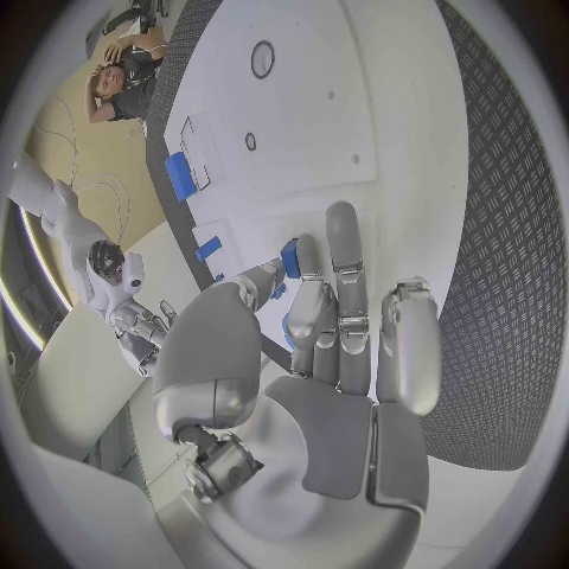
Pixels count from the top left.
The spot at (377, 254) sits 9.6 centimeters from the camera.
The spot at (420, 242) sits 7.3 centimeters from the camera.
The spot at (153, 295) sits 119.2 centimeters from the camera.
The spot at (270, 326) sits 29.7 centimeters from the camera.
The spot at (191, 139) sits 13.0 centimeters from the camera.
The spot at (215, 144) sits 13.4 centimeters from the camera.
